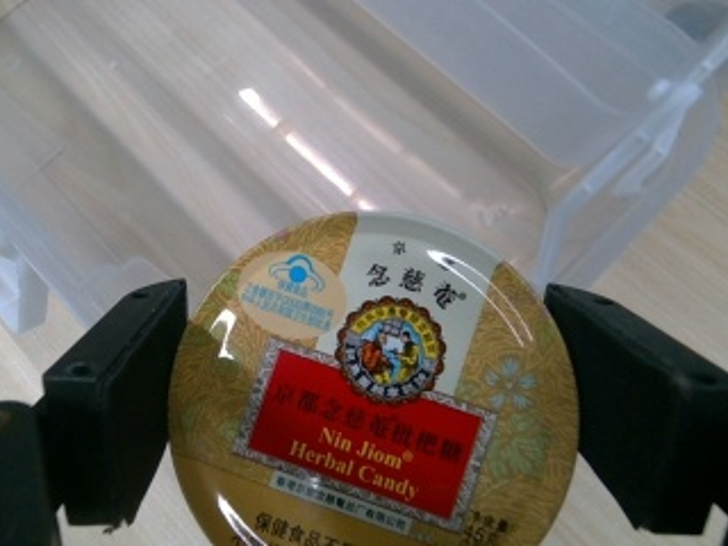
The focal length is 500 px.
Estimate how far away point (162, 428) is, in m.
0.080
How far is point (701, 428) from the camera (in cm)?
6.2
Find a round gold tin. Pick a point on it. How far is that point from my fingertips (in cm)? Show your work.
Where the fingertips would meet: at (352, 301), depth ~ 11.2 cm
Round gold tin: at (376, 385), depth ~ 7.1 cm
Ahead = object depth - fingertip depth = 7.1 - 11.2 = -4.1 cm
Right of the fingertips ~ 0.0 cm
Down from the fingertips ~ 1.0 cm
Distance = sqrt(ahead**2 + right**2 + down**2) = sqrt((-4.1)**2 + 0.0**2 + 1.0**2) = 4.2 cm
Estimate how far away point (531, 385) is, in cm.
7.0
